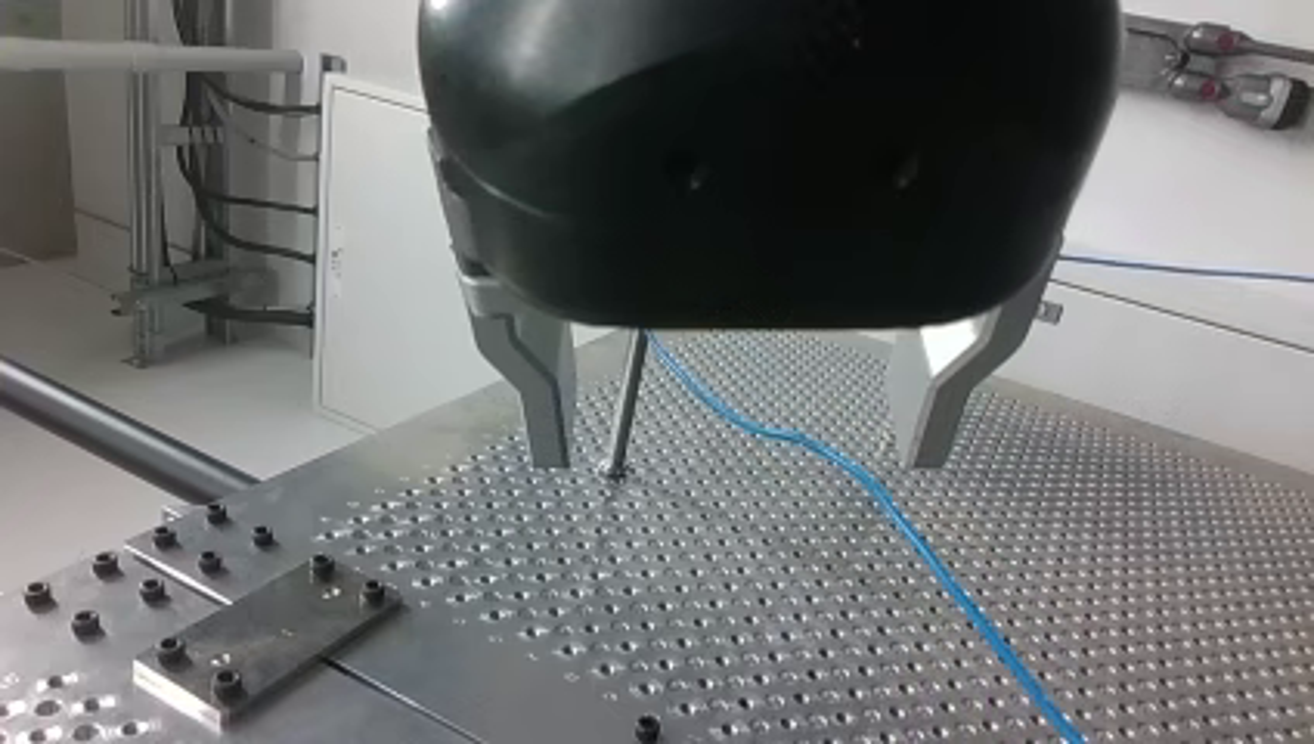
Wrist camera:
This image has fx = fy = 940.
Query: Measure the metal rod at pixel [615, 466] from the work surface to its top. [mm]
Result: 87
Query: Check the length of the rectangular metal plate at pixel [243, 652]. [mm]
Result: 97
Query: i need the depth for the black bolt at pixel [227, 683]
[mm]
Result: 356
